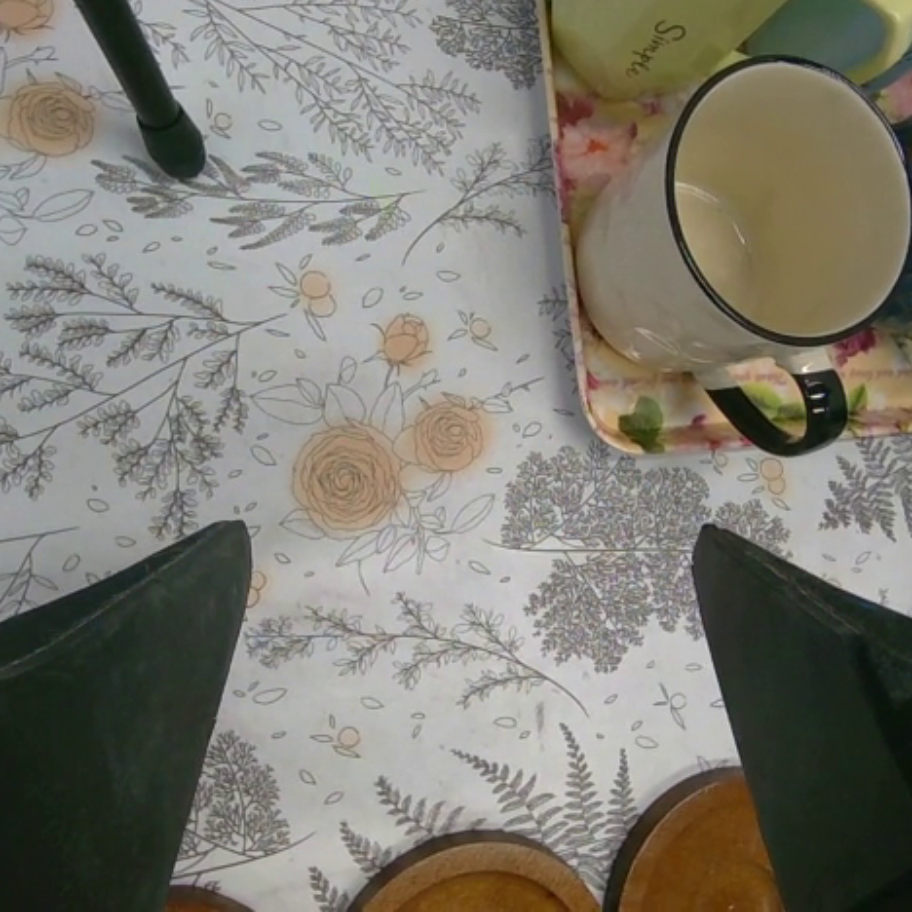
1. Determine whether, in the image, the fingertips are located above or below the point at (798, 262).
The fingertips appear below the point at (798, 262) in the image.
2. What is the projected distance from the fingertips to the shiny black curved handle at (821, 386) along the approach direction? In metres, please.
0.089 m or so.
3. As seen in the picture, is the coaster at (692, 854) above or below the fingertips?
The coaster at (692, 854) appears below the fingertips in the picture.
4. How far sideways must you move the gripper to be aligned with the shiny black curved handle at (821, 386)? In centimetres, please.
10.9 cm to the right.
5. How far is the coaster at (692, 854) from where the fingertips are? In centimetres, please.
Looks like 21.9 cm.
